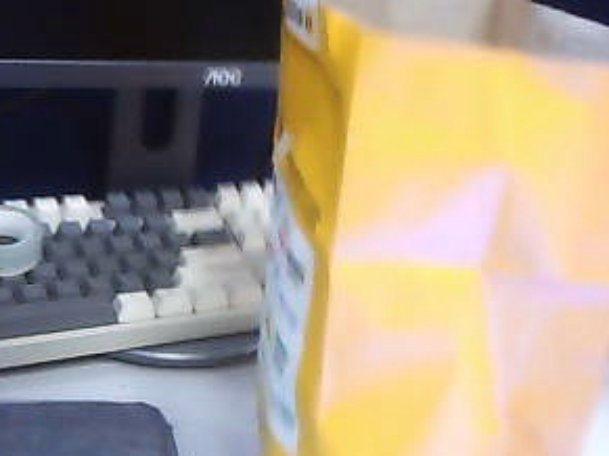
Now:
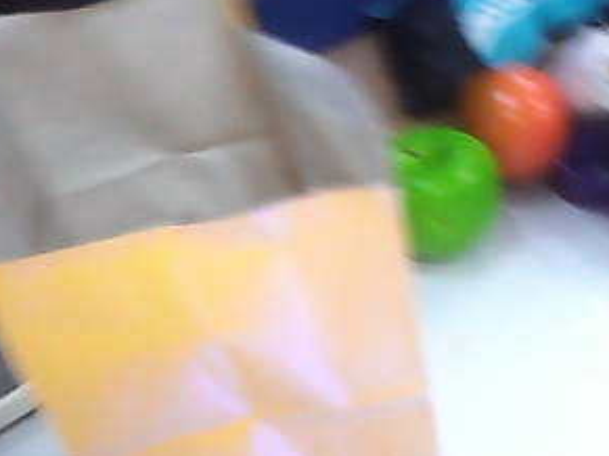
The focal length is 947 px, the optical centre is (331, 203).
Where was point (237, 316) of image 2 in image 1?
[524, 161]
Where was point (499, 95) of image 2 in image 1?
hidden
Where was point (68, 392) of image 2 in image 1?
[367, 179]
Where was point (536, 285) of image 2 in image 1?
hidden
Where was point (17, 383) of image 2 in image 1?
[113, 319]
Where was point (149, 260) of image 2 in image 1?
[489, 87]
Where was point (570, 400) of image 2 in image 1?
out of view
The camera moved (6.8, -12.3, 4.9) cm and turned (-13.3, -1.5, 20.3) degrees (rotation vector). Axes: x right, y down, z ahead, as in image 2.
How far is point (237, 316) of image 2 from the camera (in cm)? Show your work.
In image 1: (524, 161)
Lens distortion: small
Corrected for the turn = (524, 161) rotated by (13.3, 1.5, -20.3) degrees = (491, -136)
Parallax in y = -136 - 316 = -452 px
Pixels from centre = -136 - 203 = -339 px
Depth = (focal length × move down - pixels from centre × move ahead) / parallax = (947 × (-12.3) - (-339) × 4.9) / (-452) = (-11648.1 - (-1661.1)) / (-452) = -9987 / (-452) = 22.1 cm
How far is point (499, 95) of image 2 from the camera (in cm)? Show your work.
In image 1: hidden, so can't triangulate
Estimated depth ≈ 60.5 cm
